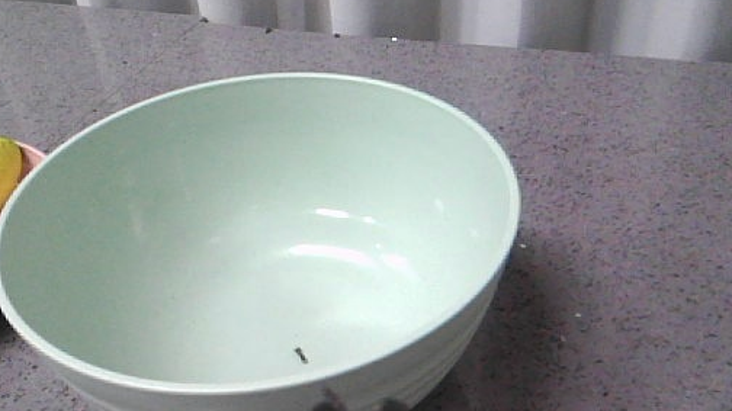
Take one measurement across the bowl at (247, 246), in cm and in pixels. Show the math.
Physical size ≈ 17.4 cm
Edges: (19, 333), (517, 195)
Apparent size = √((517 − 19)² + (333 − 195)²) = 517 px
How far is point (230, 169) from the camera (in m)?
0.36
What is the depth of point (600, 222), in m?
0.40
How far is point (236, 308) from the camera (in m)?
0.35
